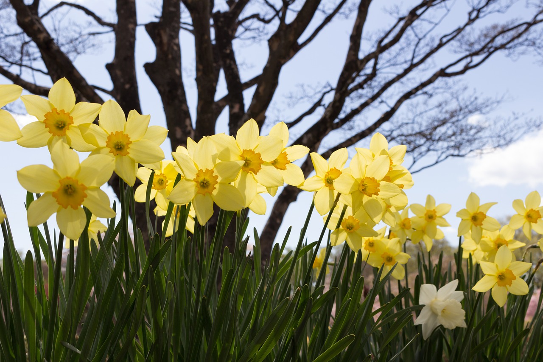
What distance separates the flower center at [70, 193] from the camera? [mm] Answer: Roughly 512 mm.
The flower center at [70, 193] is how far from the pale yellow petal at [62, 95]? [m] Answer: That's roughly 0.115 m.
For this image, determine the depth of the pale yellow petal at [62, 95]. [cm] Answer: Maybe 57.6 cm.
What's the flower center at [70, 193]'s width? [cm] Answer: Somewhere near 2.6 cm.
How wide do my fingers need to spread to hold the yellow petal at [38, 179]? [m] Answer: About 0.023 m, judging by the image.
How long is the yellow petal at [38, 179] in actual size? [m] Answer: Best guess, 0.036 m.
